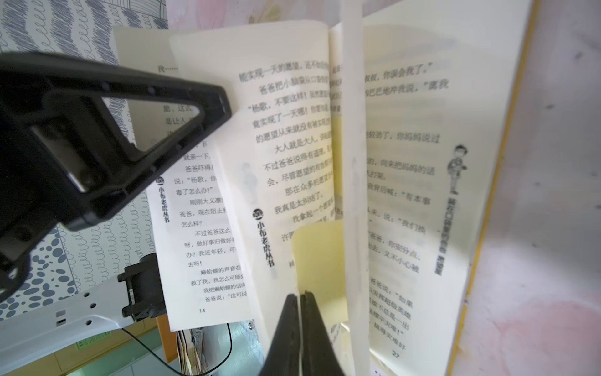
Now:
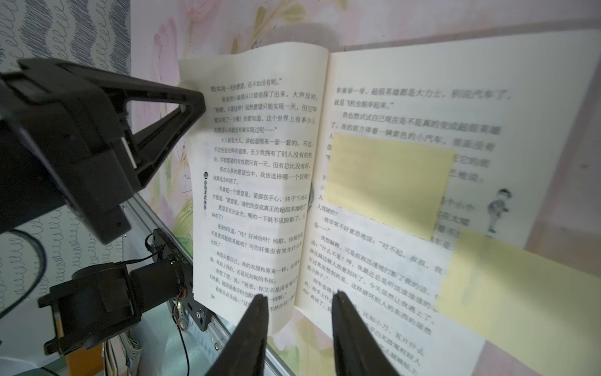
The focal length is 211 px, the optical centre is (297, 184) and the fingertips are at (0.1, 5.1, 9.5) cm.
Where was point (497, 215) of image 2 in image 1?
[457, 174]
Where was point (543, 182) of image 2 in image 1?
[495, 131]
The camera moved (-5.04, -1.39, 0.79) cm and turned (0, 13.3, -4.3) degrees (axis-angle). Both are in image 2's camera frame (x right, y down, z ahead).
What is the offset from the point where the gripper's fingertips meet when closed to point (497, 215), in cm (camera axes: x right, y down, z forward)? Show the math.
Match in image 1: (457, 174)
Lens distortion: small
With the camera's turn undone = (457, 174) rotated by (0, -13.3, 4.3) degrees = (391, 184)
Shift in x = 391 - 497 = -106 px
Pixels from centre = 391 - 297 = 94 px
Depth = (focal length * move right - pixels from centre * move ahead) / shift = (211 * (-5.04) - 94 * 0.79) / (-106) = (-1063.44 - 74.26) / (-106) = -1137.7 / (-106) = 10.7 cm
Right of the camera = (x - centre x) * depth / focal length = (497 - 297) * 10.7 / 211 = 10.1 cm
Down from the camera = (y - centre y) * depth / focal length = (215 - 184) * 10.7 / 211 = 1.6 cm
From the fingertips = (right, down, depth) - fingertips = (10.1, 1.6, 10.7) - (0.1, 5.1, 9.5) = (10.0, -3.5, 1.2) cm
Between the fingers? no
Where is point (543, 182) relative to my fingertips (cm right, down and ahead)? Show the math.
Match in image 1: (495, 131)
Lens distortion: small
With the camera's turn undone = (495, 131) rotated by (0, -13.3, 4.3) degrees = (421, 150)
Shift in x = 421 - 543 = -122 px
Pixels from centre = 421 - 297 = 124 px
Depth = (focal length * move right - pixels from centre * move ahead) / shift = (211 * (-5.04) - 124 * 0.79) / (-122) = (-1063.44 - 97.96) / (-122) = -1161.4 / (-122) = 9.5 cm
Right of the camera = (x - centre x) * depth / focal length = (543 - 297) * 9.5 / 211 = 11.1 cm
Down from the camera = (y - centre y) * depth / focal length = (182 - 184) * 9.5 / 211 = -0.1 cm
From the fingertips = (right, down, depth) - fingertips = (11.1, -0.1, 9.5) - (0.1, 5.1, 9.5) = (11.0, -5.2, 0.0) cm
Between the fingers? no
